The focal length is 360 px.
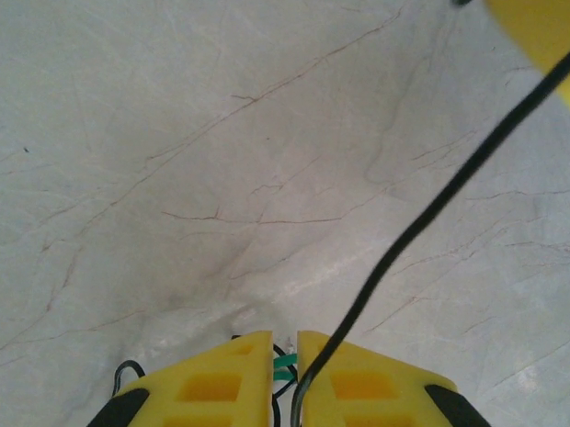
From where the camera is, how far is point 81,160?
0.334 ft

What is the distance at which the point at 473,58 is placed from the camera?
0.137 metres

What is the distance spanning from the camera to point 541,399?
7.35 inches

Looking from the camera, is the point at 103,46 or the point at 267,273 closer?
the point at 103,46

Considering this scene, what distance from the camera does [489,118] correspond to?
0.473 feet

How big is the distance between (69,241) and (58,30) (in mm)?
58

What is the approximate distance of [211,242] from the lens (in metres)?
0.118

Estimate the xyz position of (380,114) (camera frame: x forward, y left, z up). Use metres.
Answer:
(0.129, -0.034, 0.035)

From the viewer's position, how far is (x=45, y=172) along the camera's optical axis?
10.0cm

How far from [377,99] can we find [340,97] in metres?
0.014

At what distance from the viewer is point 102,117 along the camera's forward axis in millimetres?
102

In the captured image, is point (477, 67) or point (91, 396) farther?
point (477, 67)

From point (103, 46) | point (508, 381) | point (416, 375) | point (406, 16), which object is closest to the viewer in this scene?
point (416, 375)

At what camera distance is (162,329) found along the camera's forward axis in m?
0.118

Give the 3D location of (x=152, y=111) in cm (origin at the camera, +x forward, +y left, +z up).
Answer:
(10.5, 3.9, 3.0)

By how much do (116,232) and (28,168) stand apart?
0.029 meters

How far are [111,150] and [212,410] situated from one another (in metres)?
0.079
